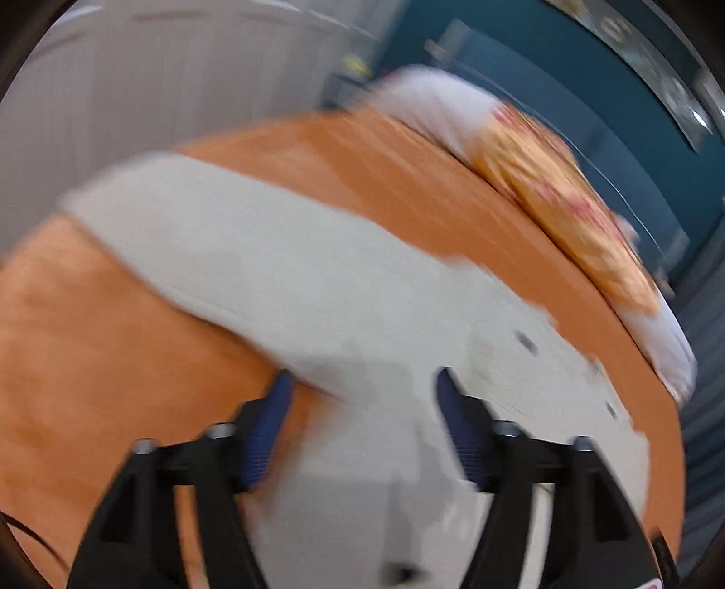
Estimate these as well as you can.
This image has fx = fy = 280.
<question>Out of the spot at pixel (582, 212) and the spot at pixel (265, 171), which one is the farther away?</question>
<answer>the spot at pixel (582, 212)</answer>
<question>Out of the spot at pixel (601, 311) and the spot at pixel (293, 445), which one is the farther away?</question>
<answer>the spot at pixel (601, 311)</answer>
<question>Out of the spot at pixel (253, 193) and the spot at pixel (259, 418), which one is the farther away?</question>
<answer>the spot at pixel (253, 193)</answer>
<question>How far is the spot at pixel (365, 302) from where the picture was taken?</question>
<answer>around 207 millimeters</answer>
<question>need distance the spot at pixel (259, 418) to the spot at pixel (293, 445)</question>
<answer>around 59 millimeters</answer>
<question>Taking depth into account, what's the distance between the spot at pixel (253, 193) and the spot at pixel (365, 302)?</question>
<answer>around 147 millimeters</answer>
